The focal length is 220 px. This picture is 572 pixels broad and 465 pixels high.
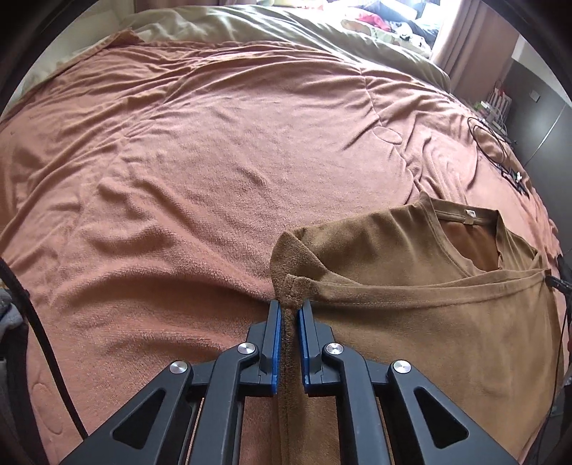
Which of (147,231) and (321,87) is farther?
(321,87)

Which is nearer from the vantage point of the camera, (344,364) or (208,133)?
(344,364)

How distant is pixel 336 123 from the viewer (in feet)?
0.94

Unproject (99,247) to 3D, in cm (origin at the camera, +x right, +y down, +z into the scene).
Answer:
(-16.3, 0.0, 14.0)

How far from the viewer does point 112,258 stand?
0.454 ft

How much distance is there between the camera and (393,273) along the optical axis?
0.15m

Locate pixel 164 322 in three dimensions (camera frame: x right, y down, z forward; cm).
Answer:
(-8.1, 5.0, 12.3)

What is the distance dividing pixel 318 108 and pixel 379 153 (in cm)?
13.3

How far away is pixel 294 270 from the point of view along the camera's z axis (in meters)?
0.14

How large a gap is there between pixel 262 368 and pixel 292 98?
1.264 feet

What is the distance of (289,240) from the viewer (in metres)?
0.16

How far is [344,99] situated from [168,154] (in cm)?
31.8

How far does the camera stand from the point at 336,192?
20.5 centimetres

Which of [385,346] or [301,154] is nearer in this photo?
[385,346]

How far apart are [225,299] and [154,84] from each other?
0.44 m

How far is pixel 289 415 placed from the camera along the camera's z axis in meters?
0.09

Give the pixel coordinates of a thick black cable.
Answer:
(39, 336)

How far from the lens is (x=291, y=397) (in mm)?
100
